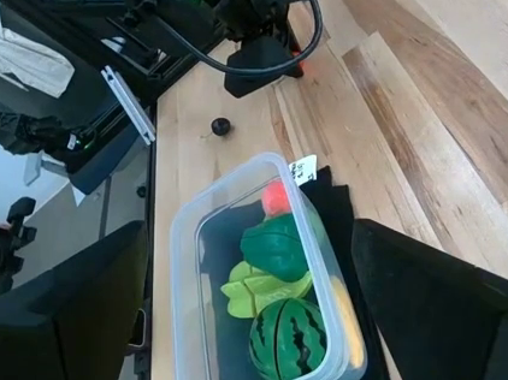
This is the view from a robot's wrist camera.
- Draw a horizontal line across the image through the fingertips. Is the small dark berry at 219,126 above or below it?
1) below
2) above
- 2)
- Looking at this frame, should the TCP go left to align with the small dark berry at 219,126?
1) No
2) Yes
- 2)
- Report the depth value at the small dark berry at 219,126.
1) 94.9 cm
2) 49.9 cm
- 2)
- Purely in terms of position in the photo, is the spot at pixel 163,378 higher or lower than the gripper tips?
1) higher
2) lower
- 2)
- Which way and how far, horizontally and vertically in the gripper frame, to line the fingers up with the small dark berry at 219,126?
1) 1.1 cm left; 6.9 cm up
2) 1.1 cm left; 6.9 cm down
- 2)
